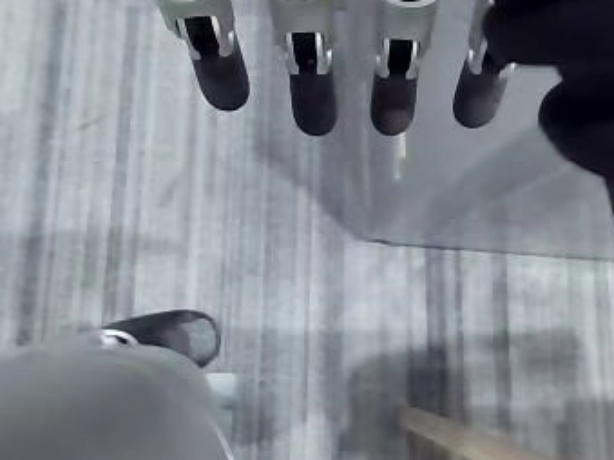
the spot at x=397, y=31 z distance from camera: 0.137 m.
camera-to-spot at x=589, y=325 distance: 0.625 m.
estimated depth of the spot at x=468, y=346: 0.610 m.
the spot at x=113, y=105 depth estimate: 0.621 m.
